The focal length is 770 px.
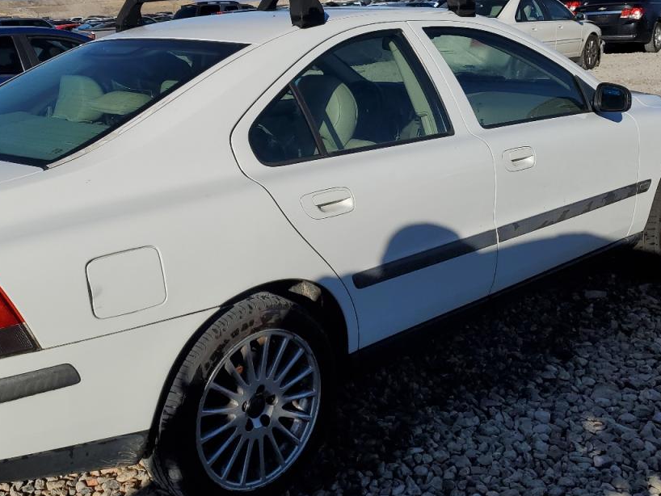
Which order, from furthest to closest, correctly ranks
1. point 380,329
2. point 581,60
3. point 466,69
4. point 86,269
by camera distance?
point 581,60
point 466,69
point 380,329
point 86,269

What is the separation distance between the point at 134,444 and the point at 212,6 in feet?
78.3

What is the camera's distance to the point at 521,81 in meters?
3.94

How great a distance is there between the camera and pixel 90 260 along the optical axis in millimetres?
2100

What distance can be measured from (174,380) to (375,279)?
862 millimetres

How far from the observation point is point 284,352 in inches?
106

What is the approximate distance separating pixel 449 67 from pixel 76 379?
6.75 ft

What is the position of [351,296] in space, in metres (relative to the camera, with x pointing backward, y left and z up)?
(-2.80, -0.07, -0.17)

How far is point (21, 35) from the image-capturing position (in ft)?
27.0

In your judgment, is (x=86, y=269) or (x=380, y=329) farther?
(x=380, y=329)

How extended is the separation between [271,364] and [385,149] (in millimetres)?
933

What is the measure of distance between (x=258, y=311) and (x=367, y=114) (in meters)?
1.05

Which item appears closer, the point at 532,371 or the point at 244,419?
the point at 244,419

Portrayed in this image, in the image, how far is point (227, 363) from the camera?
2.48 meters

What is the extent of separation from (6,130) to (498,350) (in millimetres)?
2485

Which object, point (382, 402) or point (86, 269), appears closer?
point (86, 269)

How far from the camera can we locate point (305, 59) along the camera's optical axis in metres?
2.82

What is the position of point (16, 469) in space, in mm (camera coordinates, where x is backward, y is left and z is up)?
(-2148, 882, -623)

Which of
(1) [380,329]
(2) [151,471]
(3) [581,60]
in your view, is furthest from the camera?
(3) [581,60]

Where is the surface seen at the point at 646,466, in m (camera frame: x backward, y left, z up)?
(-3.01, -1.14, -0.79)

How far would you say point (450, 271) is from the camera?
3154mm

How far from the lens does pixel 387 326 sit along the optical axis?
9.85ft

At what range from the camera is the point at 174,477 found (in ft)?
8.02
